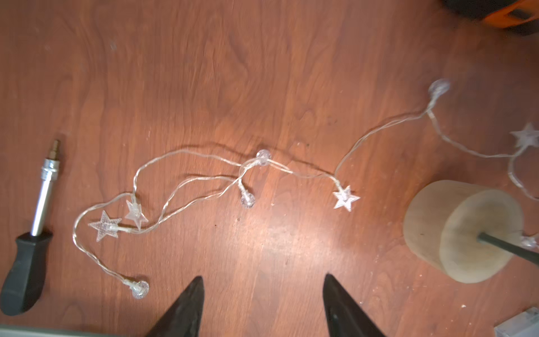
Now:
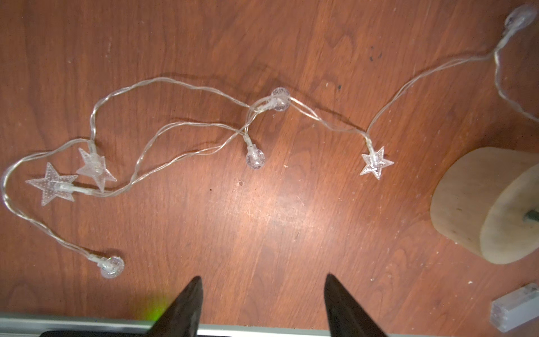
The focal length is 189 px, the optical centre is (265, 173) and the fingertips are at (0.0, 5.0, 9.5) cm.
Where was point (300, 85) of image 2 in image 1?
[278, 146]
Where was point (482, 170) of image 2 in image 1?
[434, 200]
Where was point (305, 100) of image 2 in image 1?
[283, 155]
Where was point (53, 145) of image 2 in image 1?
[108, 198]
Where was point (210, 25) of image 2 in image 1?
[214, 114]
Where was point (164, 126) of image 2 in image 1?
[183, 181]
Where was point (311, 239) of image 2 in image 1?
[300, 265]
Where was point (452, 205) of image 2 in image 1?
[417, 231]
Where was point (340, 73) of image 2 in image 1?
[307, 136]
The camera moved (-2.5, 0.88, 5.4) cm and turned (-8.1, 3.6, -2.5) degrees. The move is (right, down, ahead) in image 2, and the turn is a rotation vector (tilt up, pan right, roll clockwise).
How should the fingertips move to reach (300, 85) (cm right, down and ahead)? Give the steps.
Same point in image 1: (278, 146)
Lens distortion: small, but non-square pixels can throw off triangulation
Estimated depth: about 15.4 cm
Right of the camera: about 2.8 cm
Down from the camera: about -6.7 cm
Offset = (right, down, depth) - fingertips = (2.8, -6.7, 15.4) - (0.0, 5.0, 9.5) = (2.8, -11.7, 5.9) cm
Would the fingertips close on that exact spot? no
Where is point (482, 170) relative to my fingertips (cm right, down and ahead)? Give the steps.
Same point in image 1: (434, 200)
Lens distortion: small
Corrected for the turn = (434, 200) rotated by (8.1, -3.6, 2.5) degrees = (411, 179)
Parallax in x = 411 - 482 = -71 px
Pixels from centre = 411 - 265 = 146 px
Depth = (focal length * move right - pixels from centre * move ahead) / parallax = (189 * (-2.5) - 146 * 5.4) / (-71) = (-472.5 - 788.4) / (-71) = -1260.9 / (-71) = 17.8 cm
Right of the camera = (x - centre x) * depth / focal length = (482 - 265) * 17.8 / 189 = 20.4 cm
Down from the camera = (y - centre y) * depth / focal length = (170 - 173) * 17.8 / 189 = -0.3 cm
Offset = (right, down, depth) - fingertips = (20.4, -0.3, 17.8) - (0.0, 5.0, 9.5) = (20.4, -5.3, 8.3) cm
Would the fingertips close on that exact spot? no
